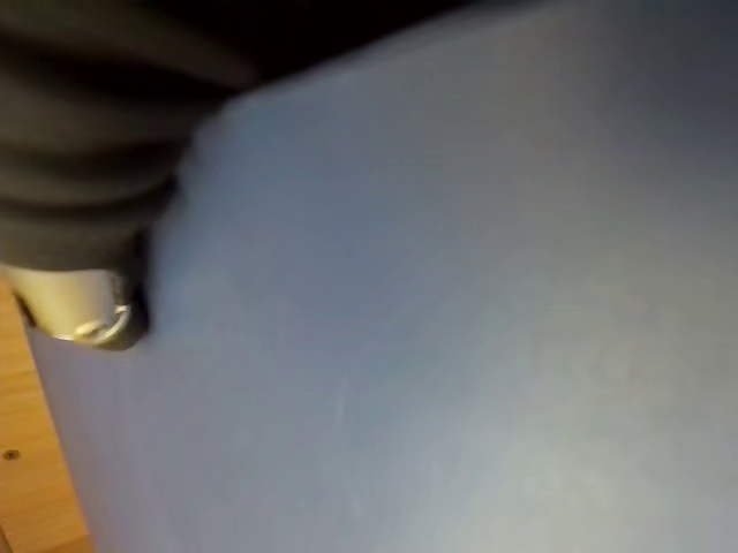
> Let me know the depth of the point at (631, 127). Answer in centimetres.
7.1 centimetres
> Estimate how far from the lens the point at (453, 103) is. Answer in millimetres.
67 millimetres
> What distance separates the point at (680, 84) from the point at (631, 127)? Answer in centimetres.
1.0 centimetres
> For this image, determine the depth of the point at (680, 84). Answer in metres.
0.066 metres
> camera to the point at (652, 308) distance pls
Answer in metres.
0.073 metres
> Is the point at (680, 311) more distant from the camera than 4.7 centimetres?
yes
